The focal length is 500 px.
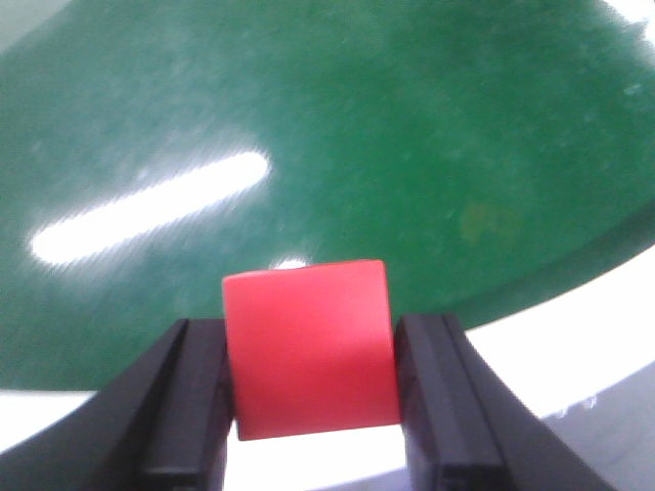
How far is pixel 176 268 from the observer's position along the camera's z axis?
0.381 meters

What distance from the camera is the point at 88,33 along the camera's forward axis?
0.506 metres

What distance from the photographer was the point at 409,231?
40.2 cm

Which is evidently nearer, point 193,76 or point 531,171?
point 531,171

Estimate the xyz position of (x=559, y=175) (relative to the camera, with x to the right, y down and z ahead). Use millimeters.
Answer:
(206, -41, 431)

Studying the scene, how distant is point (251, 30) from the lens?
516 mm

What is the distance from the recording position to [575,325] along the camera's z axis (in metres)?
0.304

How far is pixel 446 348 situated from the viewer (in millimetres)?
97

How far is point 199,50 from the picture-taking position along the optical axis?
1.637 ft

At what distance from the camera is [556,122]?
460 mm

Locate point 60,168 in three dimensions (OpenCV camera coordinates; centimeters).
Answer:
(-21.2, -4.6, 42.5)

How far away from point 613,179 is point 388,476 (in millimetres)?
314

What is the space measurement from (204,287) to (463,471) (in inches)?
12.59

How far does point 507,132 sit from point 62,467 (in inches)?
17.83

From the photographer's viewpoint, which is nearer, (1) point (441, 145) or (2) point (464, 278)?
(2) point (464, 278)

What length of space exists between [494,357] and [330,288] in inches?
9.08

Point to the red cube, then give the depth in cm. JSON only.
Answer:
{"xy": [306, 348], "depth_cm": 10.5}

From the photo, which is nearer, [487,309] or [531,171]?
[487,309]
